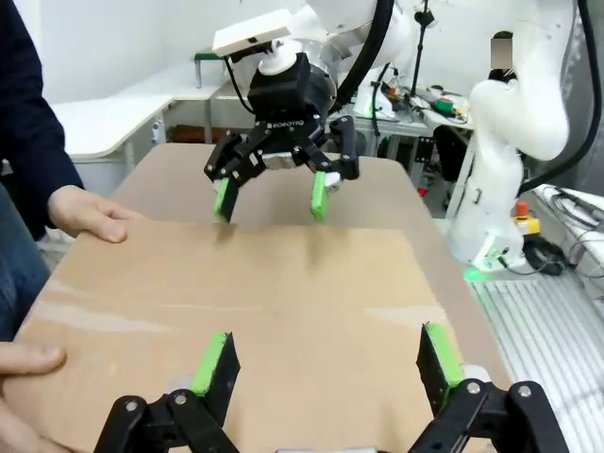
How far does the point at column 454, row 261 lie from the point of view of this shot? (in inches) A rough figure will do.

~19 in.

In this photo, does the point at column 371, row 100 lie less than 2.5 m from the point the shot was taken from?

Yep.

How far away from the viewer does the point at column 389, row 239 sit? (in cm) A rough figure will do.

~34 cm.

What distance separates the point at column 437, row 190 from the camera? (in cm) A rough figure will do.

~256 cm.

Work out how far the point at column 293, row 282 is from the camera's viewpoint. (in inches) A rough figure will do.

~11 in.

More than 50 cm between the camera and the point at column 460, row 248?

Yep.

